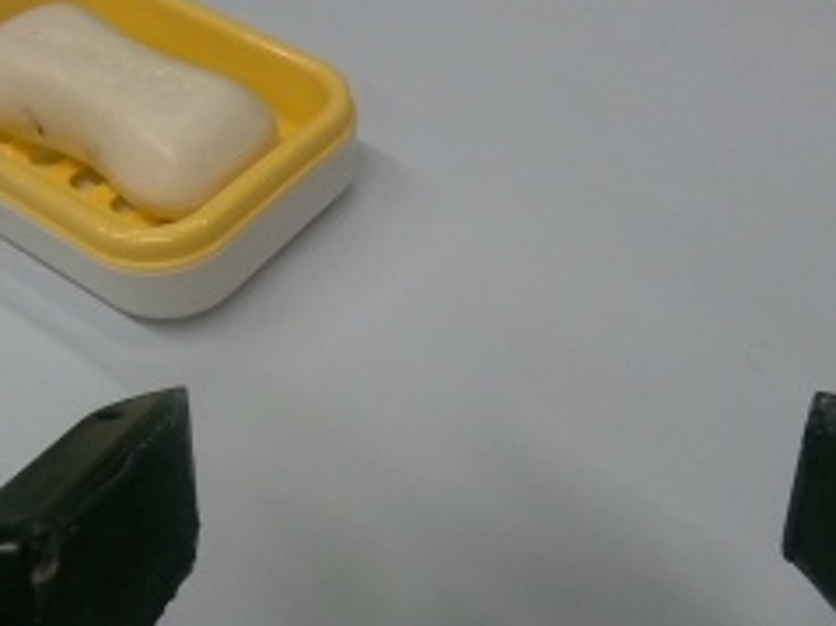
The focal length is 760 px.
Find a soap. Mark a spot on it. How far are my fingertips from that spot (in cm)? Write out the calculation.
Where the fingertips would meet: pixel (475, 442), depth ~ 11.2 cm
Soap: pixel (134, 110), depth ~ 20.5 cm
Forward = object depth - fingertip depth = 20.5 - 11.2 = 9.3 cm
Right of the fingertips ~ -8.5 cm
Down from the fingertips ~ -8.4 cm
Total distance = sqrt(forward**2 + right**2 + down**2) = sqrt(9.3**2 + (-8.5)**2 + (-8.4)**2) = 15.1 cm
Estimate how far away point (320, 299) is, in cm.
22.7
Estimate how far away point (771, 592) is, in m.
0.186
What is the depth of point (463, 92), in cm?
28.8
